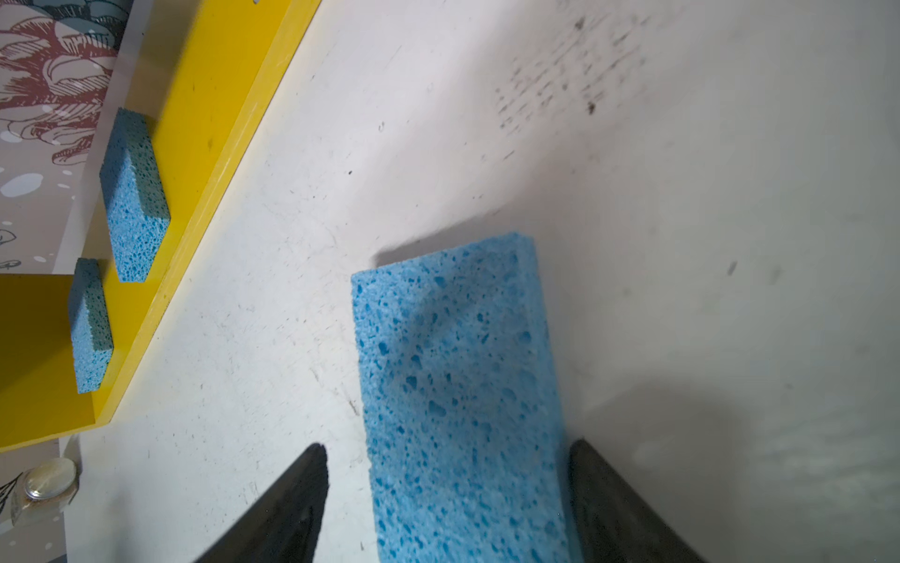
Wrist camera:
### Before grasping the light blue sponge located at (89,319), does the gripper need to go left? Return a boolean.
True

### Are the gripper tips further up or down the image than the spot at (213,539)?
Up.

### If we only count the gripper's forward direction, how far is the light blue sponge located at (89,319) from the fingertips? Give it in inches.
About 8 in.

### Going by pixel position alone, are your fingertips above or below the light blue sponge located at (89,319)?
Below.

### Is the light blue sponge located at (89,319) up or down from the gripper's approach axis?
Down.

